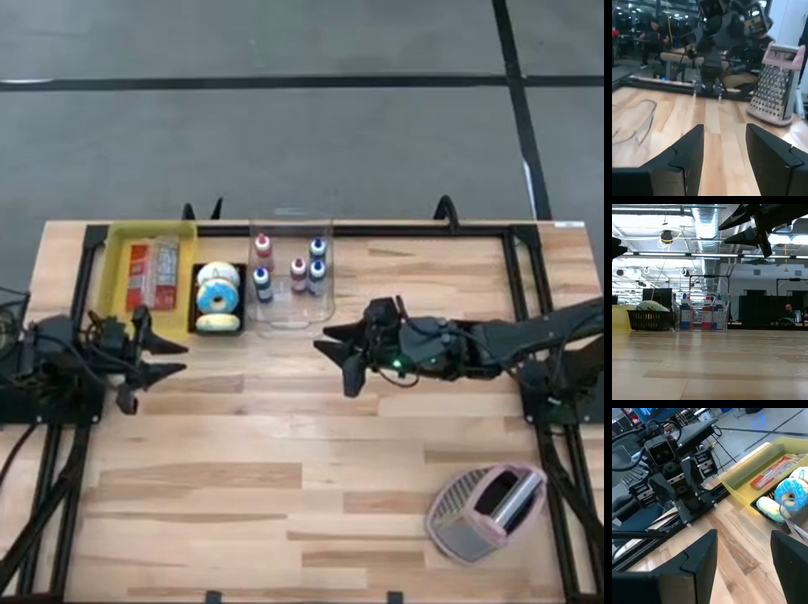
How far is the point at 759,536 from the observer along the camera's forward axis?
15.82 inches

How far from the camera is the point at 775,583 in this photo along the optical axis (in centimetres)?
30.4

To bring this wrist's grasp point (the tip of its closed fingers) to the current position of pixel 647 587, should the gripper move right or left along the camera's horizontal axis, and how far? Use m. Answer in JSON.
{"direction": "left", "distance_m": 0.035}

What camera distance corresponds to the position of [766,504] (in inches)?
13.81

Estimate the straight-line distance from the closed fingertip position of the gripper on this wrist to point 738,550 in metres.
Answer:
0.31

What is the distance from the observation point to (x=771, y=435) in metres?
2.86

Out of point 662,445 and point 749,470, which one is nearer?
point 662,445

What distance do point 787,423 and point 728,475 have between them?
296.1 cm

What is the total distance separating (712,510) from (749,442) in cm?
289.0

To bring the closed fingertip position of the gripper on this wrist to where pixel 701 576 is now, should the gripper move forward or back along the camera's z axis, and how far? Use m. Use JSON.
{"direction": "back", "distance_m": 0.039}

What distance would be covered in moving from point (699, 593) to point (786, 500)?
365mm

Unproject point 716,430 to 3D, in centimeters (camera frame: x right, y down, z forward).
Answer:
(19.8, -208.3, 490.7)

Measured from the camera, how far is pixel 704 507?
0.58m

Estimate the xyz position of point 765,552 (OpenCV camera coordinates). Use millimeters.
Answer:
(117, 97, 363)

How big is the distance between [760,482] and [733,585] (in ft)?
1.04

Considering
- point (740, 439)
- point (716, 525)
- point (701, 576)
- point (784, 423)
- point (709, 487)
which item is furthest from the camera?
point (740, 439)

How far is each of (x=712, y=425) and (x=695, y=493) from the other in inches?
23.05

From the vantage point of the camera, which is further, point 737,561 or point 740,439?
point 740,439

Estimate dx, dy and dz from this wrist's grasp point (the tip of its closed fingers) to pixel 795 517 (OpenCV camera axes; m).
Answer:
(0.149, 0.003, 0.231)

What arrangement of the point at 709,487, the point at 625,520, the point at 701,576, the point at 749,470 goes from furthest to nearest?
the point at 625,520 > the point at 709,487 > the point at 749,470 > the point at 701,576

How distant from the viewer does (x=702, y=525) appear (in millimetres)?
555

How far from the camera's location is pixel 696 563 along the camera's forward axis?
6.5cm

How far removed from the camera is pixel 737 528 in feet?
1.51

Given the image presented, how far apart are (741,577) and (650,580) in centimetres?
34.8

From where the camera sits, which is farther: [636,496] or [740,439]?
[740,439]

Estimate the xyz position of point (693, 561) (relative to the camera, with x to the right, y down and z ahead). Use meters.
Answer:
(-0.006, 0.021, 0.067)

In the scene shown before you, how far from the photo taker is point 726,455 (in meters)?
3.25
